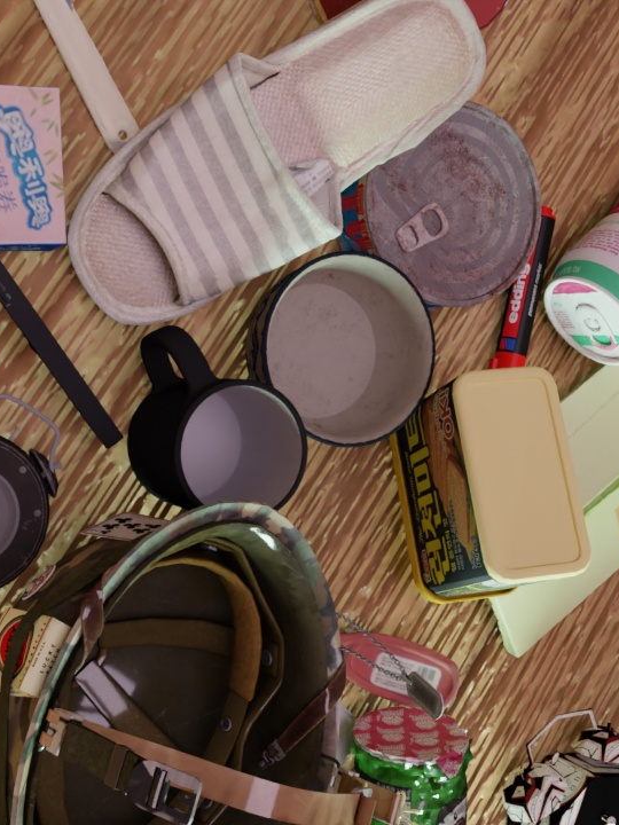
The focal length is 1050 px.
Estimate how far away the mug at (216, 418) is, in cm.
60.0
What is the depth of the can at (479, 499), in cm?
64.2
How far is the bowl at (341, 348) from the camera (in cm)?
64.4
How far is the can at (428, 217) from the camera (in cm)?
67.7
